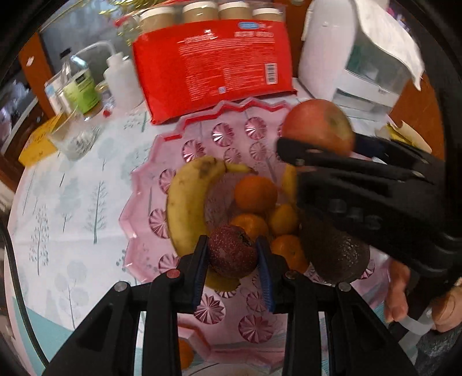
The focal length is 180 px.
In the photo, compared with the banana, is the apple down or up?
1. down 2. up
2.

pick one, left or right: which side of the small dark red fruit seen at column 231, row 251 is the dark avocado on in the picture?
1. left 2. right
2.

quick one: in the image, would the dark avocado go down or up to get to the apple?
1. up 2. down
1.

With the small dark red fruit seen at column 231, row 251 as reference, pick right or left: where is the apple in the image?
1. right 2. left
1.

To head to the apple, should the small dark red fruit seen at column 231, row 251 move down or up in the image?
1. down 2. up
2.

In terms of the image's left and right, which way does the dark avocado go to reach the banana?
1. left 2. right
1.

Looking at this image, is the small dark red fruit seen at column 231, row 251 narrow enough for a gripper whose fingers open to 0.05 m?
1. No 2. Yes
2.

